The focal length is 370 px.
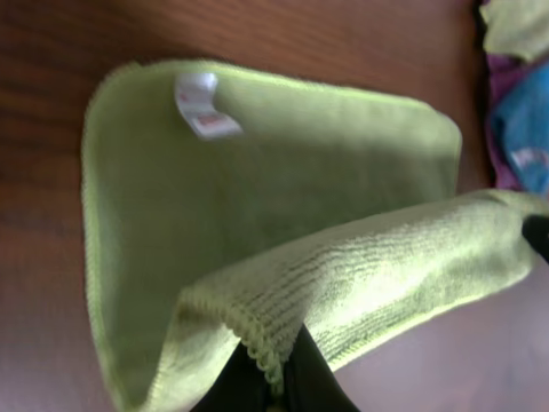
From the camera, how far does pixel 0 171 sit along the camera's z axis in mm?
133

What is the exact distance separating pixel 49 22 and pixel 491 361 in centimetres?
49.9

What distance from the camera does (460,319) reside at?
367 millimetres

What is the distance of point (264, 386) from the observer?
6.4 cm

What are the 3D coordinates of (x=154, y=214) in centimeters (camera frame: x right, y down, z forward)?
(-5.5, 0.4, 17.0)

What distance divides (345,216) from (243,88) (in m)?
0.109

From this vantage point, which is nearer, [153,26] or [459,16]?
[153,26]

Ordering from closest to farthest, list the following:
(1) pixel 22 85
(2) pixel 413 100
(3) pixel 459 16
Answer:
1. (1) pixel 22 85
2. (2) pixel 413 100
3. (3) pixel 459 16

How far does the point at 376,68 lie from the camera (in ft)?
0.894

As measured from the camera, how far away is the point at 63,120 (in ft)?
0.476

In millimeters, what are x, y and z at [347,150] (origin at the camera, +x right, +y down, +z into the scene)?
(49, -37, 251)

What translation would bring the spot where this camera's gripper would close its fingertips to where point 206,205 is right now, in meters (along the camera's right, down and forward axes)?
(-0.033, -0.034, 0.090)

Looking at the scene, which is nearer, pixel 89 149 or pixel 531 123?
pixel 89 149

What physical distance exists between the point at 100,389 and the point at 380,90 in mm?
254

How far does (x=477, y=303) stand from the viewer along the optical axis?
39.0cm

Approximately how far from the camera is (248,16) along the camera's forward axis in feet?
0.657

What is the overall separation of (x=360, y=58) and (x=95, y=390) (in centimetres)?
25.0

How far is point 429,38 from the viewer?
0.320 meters

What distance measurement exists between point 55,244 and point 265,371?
0.116 metres

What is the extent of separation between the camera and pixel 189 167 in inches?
7.07

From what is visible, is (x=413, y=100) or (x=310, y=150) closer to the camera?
(x=310, y=150)

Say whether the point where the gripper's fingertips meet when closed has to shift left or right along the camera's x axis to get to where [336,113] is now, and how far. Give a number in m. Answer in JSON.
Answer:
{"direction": "right", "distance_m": 0.042}

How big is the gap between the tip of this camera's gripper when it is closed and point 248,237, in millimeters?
108

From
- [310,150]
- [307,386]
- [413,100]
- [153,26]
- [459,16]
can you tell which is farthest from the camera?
[459,16]

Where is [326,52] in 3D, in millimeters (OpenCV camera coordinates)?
(33, -99, 239)

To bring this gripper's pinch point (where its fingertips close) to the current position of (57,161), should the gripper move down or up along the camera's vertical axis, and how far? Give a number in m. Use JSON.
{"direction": "up", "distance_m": 0.051}

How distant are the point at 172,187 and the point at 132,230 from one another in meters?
0.027
